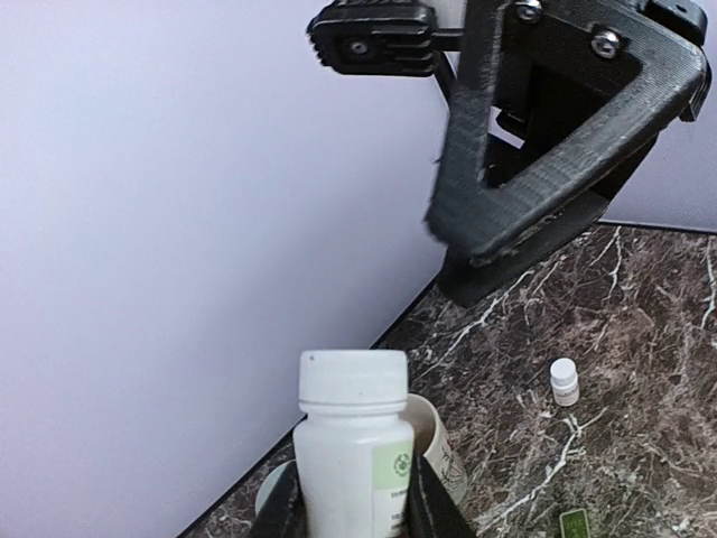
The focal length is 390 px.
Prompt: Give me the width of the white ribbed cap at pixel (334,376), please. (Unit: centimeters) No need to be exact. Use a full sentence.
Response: In reality, the white ribbed cap at pixel (334,376) is 1 centimeter wide.

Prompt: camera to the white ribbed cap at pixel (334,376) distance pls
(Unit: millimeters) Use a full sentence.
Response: From the lens, the white ribbed cap at pixel (334,376) is about 79 millimeters away.

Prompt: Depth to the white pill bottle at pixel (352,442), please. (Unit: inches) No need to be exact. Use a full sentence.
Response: The range from the camera to the white pill bottle at pixel (352,442) is 3 inches.

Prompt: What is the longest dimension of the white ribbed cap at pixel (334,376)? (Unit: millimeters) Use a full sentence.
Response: In the real world, the longest dimension of the white ribbed cap at pixel (334,376) is about 24 millimeters.

